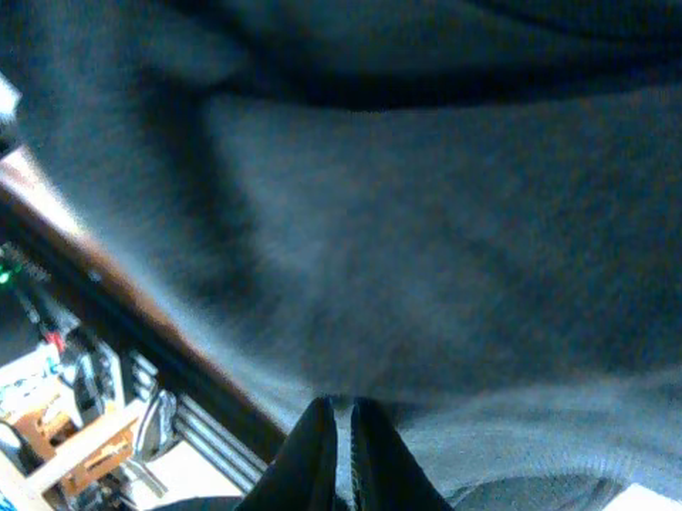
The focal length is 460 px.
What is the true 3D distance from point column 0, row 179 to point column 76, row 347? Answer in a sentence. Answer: The direct distance between point column 0, row 179 and point column 76, row 347 works out to 13.4 cm.
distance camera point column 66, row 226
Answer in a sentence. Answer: Seen from the camera, point column 66, row 226 lies at a depth of 30.9 cm.
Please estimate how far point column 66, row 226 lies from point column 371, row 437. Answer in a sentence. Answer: The 3D distance between point column 66, row 226 and point column 371, row 437 comes to 30.7 cm.
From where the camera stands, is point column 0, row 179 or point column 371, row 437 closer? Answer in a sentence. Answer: Depth-wise, of point column 0, row 179 and point column 371, row 437, the nearer is point column 371, row 437.
